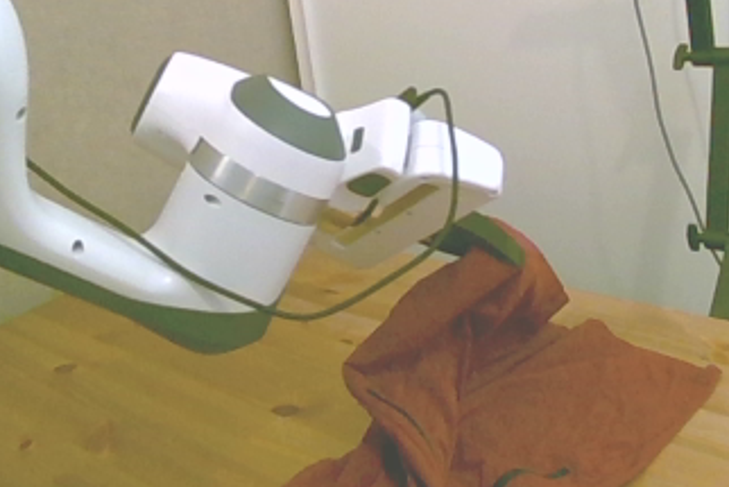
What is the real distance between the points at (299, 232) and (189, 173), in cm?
8.1
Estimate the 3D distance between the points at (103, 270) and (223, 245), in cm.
7.2
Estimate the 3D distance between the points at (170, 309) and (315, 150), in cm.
13.2
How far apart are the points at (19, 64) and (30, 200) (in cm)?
8.1
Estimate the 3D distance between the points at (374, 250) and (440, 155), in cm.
15.6
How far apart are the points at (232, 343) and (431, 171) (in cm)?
18.3
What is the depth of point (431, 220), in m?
0.703
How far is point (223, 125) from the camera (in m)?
0.553
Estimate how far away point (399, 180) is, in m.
0.643
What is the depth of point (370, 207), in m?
0.682
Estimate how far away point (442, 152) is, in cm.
63.9
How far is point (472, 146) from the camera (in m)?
0.653
